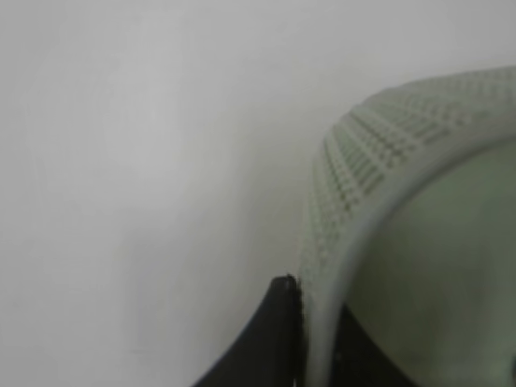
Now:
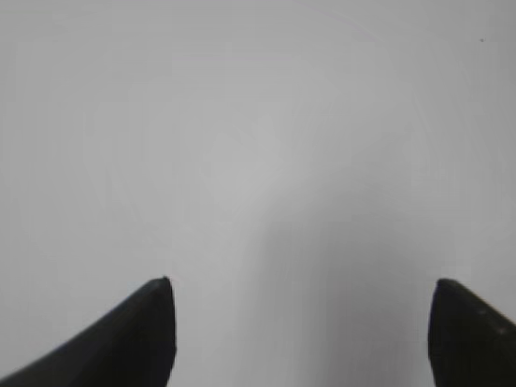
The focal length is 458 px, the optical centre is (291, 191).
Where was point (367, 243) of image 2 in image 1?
[53, 47]
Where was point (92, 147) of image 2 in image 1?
out of view
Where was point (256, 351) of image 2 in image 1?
out of view
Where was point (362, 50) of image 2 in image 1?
out of view
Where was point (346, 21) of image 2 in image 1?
out of view
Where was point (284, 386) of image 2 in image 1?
out of view
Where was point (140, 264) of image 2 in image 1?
out of view
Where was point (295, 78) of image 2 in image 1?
out of view
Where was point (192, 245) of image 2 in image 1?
out of view
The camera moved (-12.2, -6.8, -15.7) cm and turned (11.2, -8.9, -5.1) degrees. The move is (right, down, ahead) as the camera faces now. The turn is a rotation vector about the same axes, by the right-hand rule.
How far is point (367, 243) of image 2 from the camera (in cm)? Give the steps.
In image 1: (53, 47)
Lens distortion: small
Without the rotation = (53, 47) rotated by (-11.2, 8.9, 5.1) degrees = (153, 131)
Parallax in x = 153 - 367 = -214 px
Pixels from centre = 153 - 291 = -138 px
Depth = (focal length × move right - pixels from centre × move ahead) / parallax = (458 × (-12.2) - (-138) × (-15.7)) / (-214) = (-5587.6 - 2166.6) / (-214) = -7754.2 / (-214) = 36.2 cm
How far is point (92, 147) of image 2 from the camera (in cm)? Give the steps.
In image 1: out of view, so can't triangulate
Depth by eye ≈ 36.1 cm
